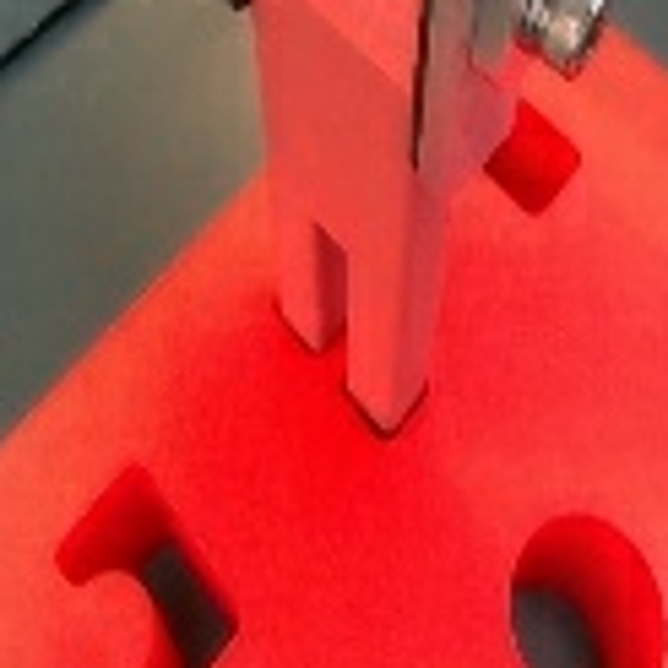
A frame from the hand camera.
Question: What depth does the camera see the spot at 279,594 at? Reply in plain English.
Answer: The camera is 201 mm from the spot at 279,594.

Question: What's the camera depth reading for the spot at 513,529? Reply in plain English.
Answer: Around 207 mm.

Question: Where along the depth axis is the spot at 480,295, counting from the camera? Reply in plain English.
Answer: It's roughly 229 mm from the lens.

Question: Tell me how far into the scene the spot at 464,420 sits, measured from the camera. Reply in plain English.
Answer: It's roughly 216 mm from the lens.

Question: Tell me the distance between the camera and the spot at 209,388. Reply in plain English.
Answer: Its depth is about 219 mm.

Question: Estimate the distance from the camera to the spot at 154,339. Reply in plain English.
Answer: 224 mm or so.

Question: Give me the range from the camera to the spot at 230,295. Reply in plain English.
Answer: Roughly 228 mm from the viewpoint.

Question: Kindly provide the distance between the spot at 279,594 and the spot at 209,388. Reply in plain English.
Answer: That's roughly 44 mm.

